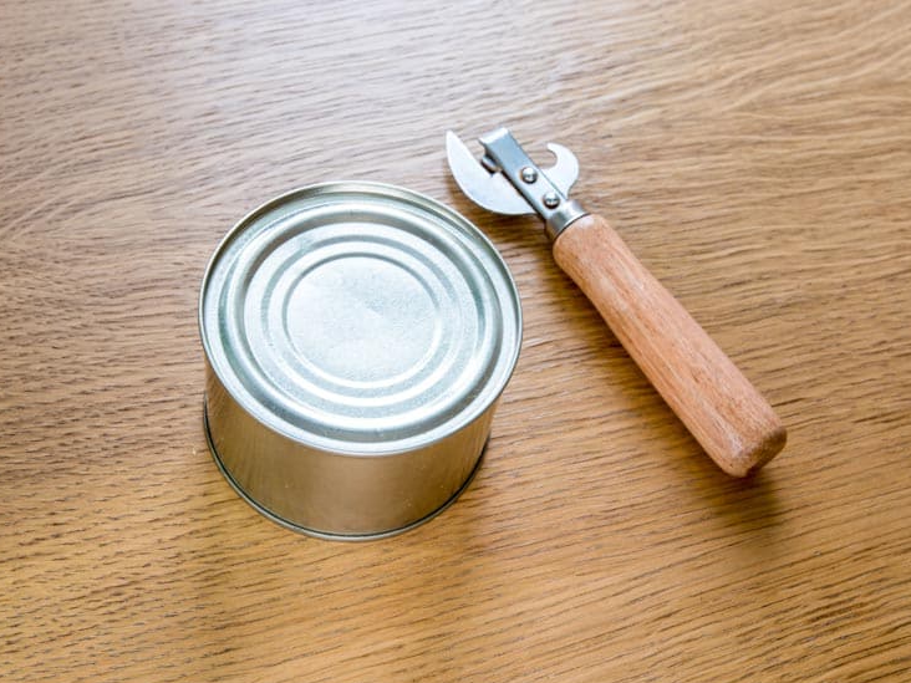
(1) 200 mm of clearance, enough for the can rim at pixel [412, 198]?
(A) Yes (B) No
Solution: A
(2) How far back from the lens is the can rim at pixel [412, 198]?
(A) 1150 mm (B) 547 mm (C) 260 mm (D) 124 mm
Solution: B
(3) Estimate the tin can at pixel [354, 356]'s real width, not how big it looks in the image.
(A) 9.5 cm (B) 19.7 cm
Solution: A
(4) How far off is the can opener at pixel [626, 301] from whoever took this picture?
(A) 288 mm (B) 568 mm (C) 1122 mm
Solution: B
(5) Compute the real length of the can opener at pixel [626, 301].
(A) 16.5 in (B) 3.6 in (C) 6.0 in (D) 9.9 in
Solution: C
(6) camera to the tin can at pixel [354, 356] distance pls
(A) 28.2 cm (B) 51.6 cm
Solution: B
